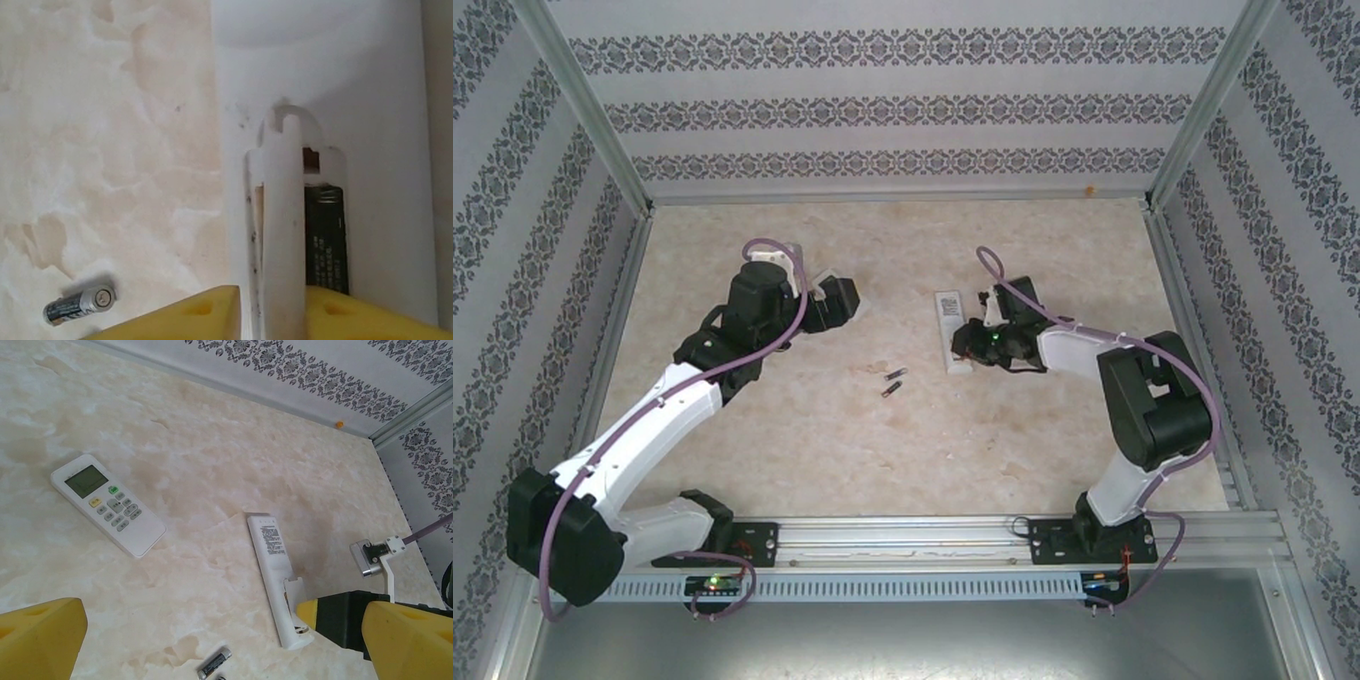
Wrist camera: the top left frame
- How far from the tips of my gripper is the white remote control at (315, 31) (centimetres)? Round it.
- 6 centimetres
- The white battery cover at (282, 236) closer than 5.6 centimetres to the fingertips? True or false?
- true
